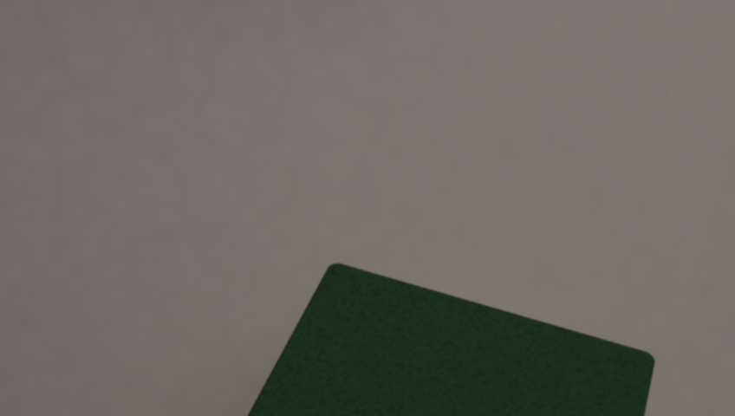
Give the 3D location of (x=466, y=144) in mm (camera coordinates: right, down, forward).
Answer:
(39, -25, 373)

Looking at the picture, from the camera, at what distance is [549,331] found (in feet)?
0.853

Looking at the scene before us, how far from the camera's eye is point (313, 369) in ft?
0.821

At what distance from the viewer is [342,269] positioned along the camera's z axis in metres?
0.275

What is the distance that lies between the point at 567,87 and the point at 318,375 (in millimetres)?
202

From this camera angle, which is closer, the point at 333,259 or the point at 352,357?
the point at 352,357

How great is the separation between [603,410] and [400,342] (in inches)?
2.17

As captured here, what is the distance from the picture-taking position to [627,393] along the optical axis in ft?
0.808

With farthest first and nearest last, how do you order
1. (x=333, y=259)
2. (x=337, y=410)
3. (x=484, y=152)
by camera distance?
(x=484, y=152), (x=333, y=259), (x=337, y=410)

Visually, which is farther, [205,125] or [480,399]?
[205,125]

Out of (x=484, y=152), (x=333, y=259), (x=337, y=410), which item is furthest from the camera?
(x=484, y=152)

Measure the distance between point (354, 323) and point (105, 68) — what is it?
20.0cm

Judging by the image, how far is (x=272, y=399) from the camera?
244 millimetres

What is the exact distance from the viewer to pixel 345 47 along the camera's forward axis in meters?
0.418

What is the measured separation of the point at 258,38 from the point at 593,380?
0.235m

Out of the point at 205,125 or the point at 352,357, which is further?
the point at 205,125

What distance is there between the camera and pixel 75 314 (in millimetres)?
310

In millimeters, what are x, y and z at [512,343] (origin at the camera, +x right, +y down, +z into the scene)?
(39, 36, 257)

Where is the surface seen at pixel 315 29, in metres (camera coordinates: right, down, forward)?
(-0.023, -0.080, 0.427)

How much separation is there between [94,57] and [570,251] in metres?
0.217

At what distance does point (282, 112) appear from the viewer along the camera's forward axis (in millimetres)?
385

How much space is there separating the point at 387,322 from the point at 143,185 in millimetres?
134

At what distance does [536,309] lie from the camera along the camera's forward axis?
31.4 centimetres
